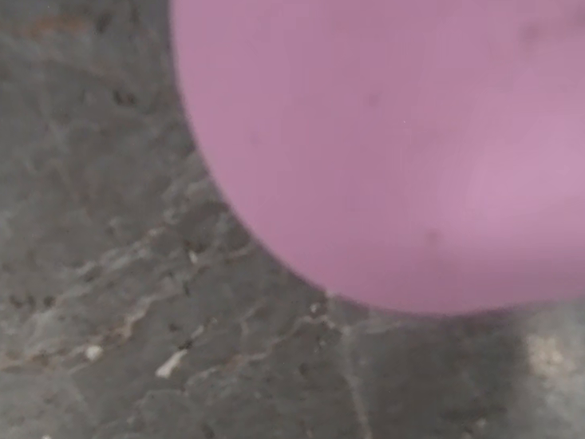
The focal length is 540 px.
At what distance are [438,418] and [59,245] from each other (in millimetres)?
58

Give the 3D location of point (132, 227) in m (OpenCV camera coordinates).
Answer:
(-0.021, 0.002, 0.073)

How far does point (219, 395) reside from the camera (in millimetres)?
78

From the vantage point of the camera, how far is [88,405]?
0.081 m

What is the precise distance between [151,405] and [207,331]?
0.016 metres

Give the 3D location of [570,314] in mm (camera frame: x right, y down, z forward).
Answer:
(36, 12, 67)

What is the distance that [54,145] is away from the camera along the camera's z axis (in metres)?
0.072

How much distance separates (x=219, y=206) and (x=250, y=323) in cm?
1.6

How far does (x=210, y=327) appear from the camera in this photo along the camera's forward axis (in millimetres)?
75

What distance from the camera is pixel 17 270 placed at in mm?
77

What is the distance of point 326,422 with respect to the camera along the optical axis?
0.250ft

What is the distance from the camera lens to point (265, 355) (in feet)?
0.246

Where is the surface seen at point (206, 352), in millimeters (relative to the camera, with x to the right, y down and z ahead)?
(-13, 18, 76)

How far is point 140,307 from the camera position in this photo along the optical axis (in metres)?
0.076

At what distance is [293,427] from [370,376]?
0.047ft

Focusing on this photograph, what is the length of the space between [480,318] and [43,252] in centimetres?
6.0

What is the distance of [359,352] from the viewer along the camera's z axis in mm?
73

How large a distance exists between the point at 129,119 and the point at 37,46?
1.3cm
